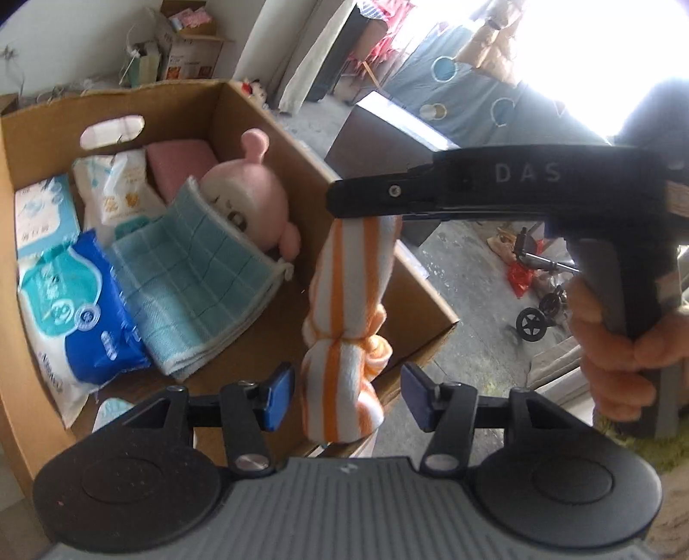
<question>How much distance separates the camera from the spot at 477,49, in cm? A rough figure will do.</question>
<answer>121</answer>
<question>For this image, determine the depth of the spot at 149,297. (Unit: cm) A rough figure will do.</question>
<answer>22</answer>
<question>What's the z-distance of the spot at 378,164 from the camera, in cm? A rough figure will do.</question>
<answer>116</answer>
